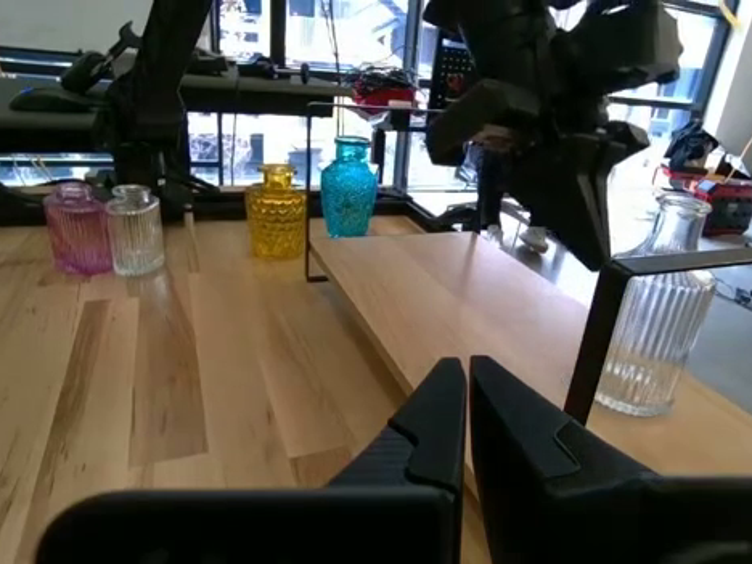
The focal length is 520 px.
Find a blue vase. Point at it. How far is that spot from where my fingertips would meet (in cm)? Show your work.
Where the fingertips would meet: pixel (468, 378), depth ≈ 10.9 cm
Blue vase: pixel (347, 177), depth ≈ 63.4 cm
Ahead = object depth - fingertip depth = 63.4 - 10.9 = 52.5 cm
Right of the fingertips ≈ -9.6 cm
Down from the fingertips ≈ -15.5 cm
Total distance = sqrt(ahead^2 + right^2 + down^2) = sqrt(52.5^2 + (-9.6)^2 + (-15.5)^2) = 55.6 cm
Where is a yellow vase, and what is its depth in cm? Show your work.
Pixel: (275, 203)
Edge pixels: (276, 164), (276, 257)
Size in pixels = 257 - 164 = 93 px
Physical size ≈ 11.2 cm
Depth = focal length * physical size / size in pixels = 520 * 11.2 / 93 = 62.6 cm
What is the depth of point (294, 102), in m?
1.100
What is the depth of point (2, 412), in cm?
32.8
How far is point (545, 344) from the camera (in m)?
0.388
